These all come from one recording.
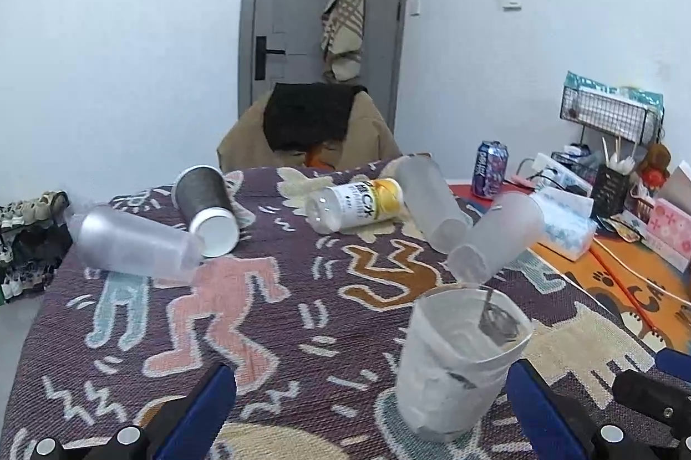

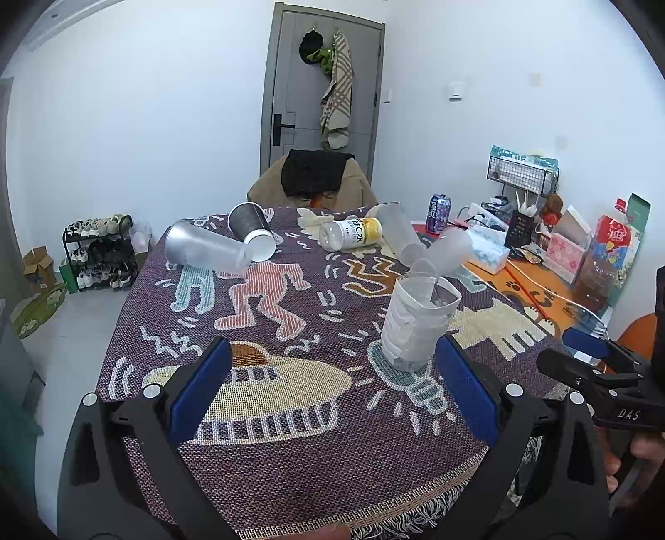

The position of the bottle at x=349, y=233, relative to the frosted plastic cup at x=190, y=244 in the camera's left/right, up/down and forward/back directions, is 28.3 centimetres to the right, 3.1 centimetres up and 12.7 centimetres forward.
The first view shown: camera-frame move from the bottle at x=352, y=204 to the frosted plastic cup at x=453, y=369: 6.6 centimetres to the right, 13.7 centimetres down and 28.2 centimetres back
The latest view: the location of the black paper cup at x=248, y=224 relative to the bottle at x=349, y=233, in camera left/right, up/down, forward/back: 20.0 centimetres to the left, 1.5 centimetres up and 4.5 centimetres back
